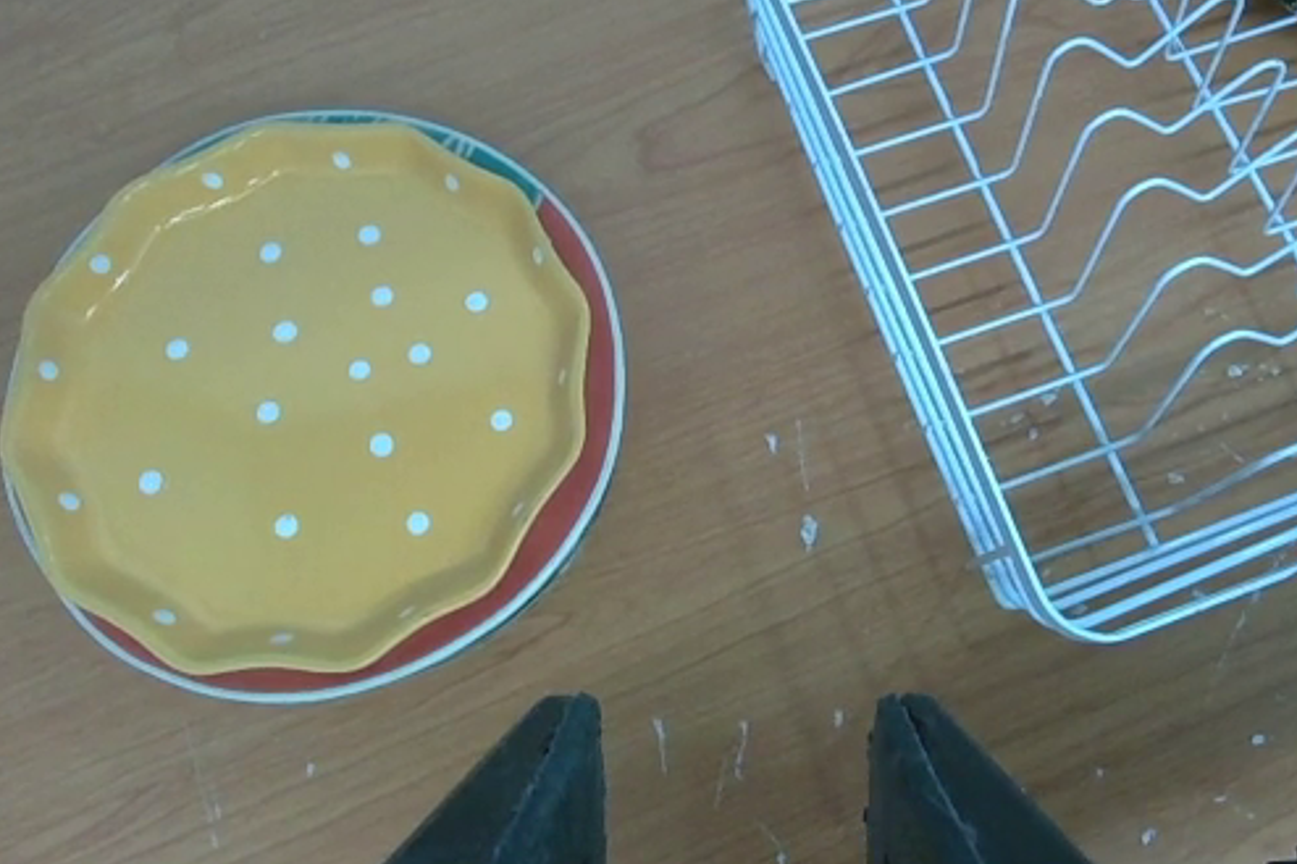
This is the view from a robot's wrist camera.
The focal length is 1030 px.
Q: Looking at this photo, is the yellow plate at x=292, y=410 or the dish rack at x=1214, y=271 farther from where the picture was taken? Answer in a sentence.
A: Seen from the camera, of the yellow plate at x=292, y=410 and the dish rack at x=1214, y=271 the further one is the dish rack.
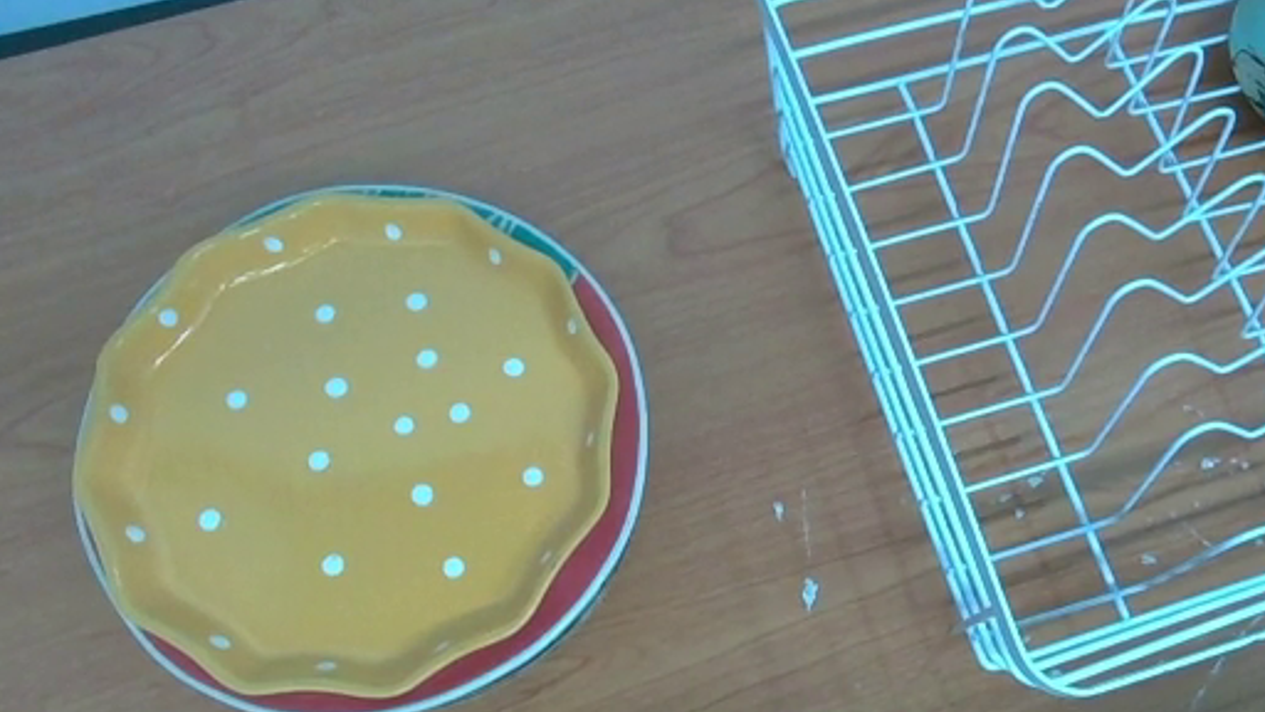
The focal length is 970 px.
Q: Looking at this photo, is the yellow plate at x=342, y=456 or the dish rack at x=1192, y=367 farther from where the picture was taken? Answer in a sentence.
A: Seen from the camera, of the yellow plate at x=342, y=456 and the dish rack at x=1192, y=367 the further one is the dish rack.
